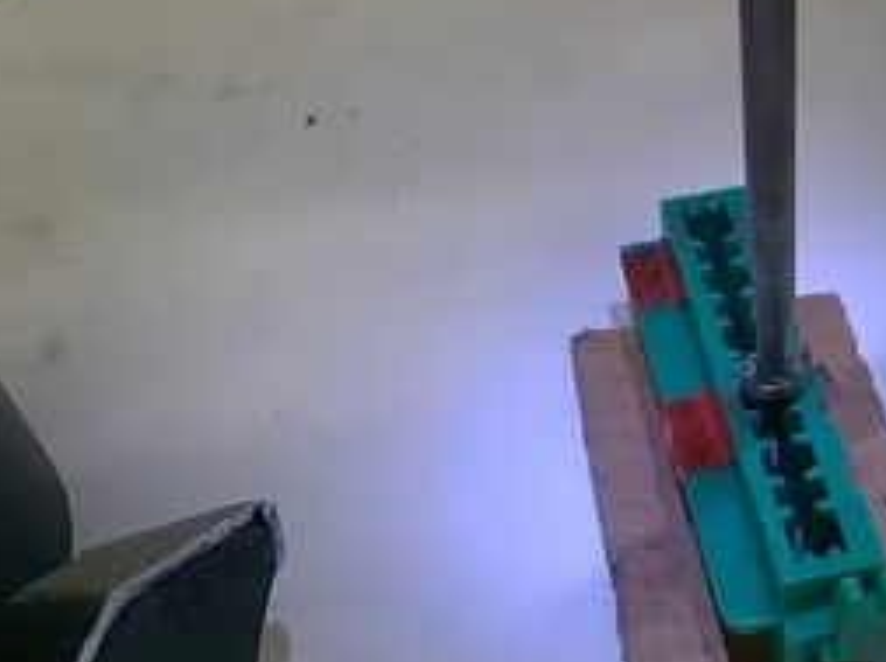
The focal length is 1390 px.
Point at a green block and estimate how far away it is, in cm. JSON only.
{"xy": [803, 579], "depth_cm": 10.1}
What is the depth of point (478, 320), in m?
0.135
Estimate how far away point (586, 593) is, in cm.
11.5
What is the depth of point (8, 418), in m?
0.114
